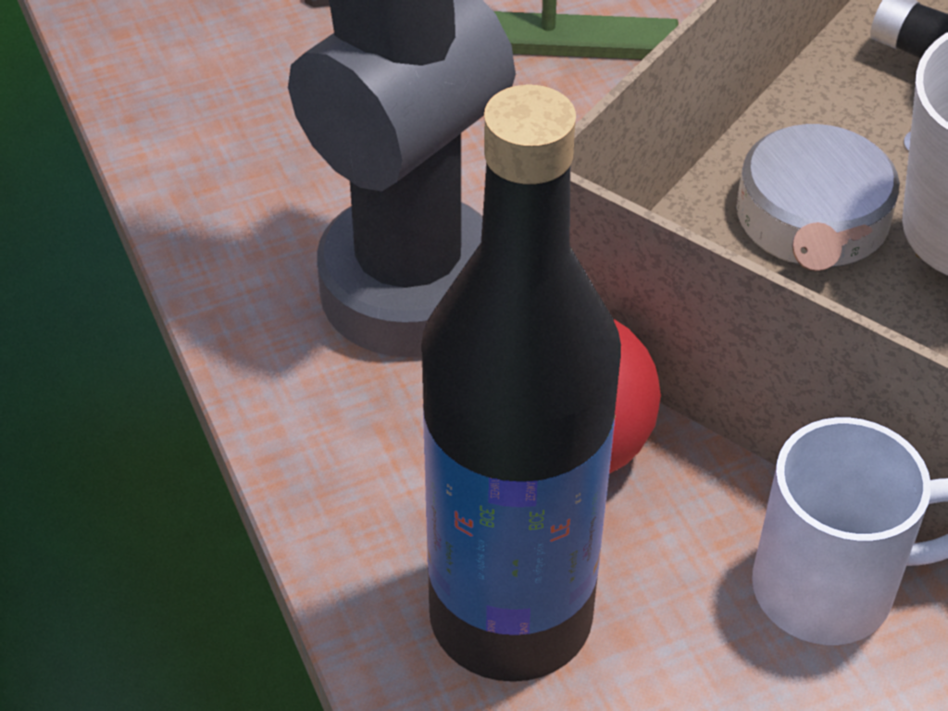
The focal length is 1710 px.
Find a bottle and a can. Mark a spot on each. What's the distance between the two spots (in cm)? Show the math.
Bottle: at (518, 413), depth ≈ 62.2 cm
Can: at (817, 189), depth ≈ 91.8 cm
Gap in the image plane ≈ 20.1 cm
Depth gap = 91.8 - 62.2 = 29.6 cm
Total distance = √(gap in the image plane² + depth gap²) = √(20.1² + 29.6²) = 35.8 cm
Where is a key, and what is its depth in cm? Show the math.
Location: (823, 244)
Edges: (815, 222), (840, 251)
Span in pixels = √((840 - 815)² + (251 - 222)²) = 38 px
Actual span ≈ 2.0 cm
Depth = focal length × actual span / span in pixels = 1710 × 2.0 / 38 = 90.0 cm
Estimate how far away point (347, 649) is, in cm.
77.5
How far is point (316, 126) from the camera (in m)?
0.805
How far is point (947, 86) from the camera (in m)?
0.861
